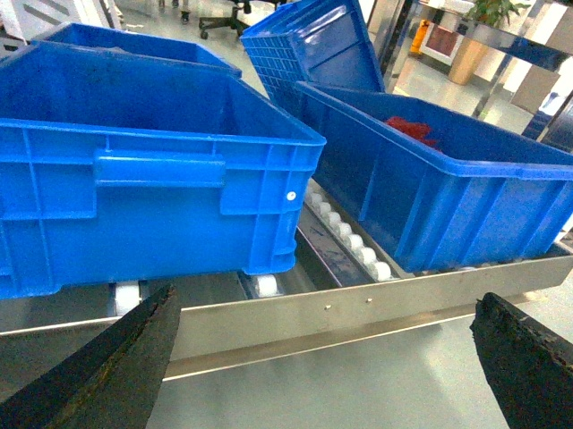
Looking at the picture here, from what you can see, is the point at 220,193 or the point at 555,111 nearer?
the point at 220,193

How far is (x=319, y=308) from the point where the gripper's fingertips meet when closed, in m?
0.32

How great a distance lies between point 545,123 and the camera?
0.87 meters

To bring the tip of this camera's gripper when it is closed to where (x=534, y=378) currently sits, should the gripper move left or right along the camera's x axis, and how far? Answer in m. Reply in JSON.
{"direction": "right", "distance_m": 0.042}

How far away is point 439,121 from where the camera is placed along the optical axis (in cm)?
82.2

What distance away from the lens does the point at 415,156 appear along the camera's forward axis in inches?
18.32

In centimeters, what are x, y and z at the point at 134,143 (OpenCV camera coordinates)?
(-12.8, -6.4, 28.7)

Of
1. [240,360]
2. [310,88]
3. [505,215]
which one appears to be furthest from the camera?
[310,88]

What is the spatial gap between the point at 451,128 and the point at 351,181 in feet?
1.08

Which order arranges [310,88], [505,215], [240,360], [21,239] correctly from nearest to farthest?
[21,239] → [240,360] → [505,215] → [310,88]

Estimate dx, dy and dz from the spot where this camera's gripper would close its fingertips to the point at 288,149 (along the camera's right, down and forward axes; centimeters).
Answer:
(-1.4, -9.4, 24.8)

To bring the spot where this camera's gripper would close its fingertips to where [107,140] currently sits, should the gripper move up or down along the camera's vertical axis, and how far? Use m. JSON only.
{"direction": "up", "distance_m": 0.086}

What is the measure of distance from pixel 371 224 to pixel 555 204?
26.9 centimetres

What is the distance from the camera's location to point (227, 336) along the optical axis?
37.4 centimetres

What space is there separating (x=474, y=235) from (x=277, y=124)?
0.31 meters

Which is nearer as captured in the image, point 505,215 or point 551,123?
point 505,215

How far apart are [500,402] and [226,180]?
0.29 meters

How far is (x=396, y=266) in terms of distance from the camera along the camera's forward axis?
54.8 cm

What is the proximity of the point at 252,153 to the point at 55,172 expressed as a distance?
0.528 feet

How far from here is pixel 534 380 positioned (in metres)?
0.08

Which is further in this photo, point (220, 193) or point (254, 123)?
point (254, 123)

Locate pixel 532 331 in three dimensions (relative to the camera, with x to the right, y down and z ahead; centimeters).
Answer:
(5.5, 2.5, 8.3)

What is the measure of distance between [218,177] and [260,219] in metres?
0.08

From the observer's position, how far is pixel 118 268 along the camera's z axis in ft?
1.16

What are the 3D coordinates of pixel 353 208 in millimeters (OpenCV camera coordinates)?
(104, -24, 636)

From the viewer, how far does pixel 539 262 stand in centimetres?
53.7

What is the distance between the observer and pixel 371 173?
1.868 ft
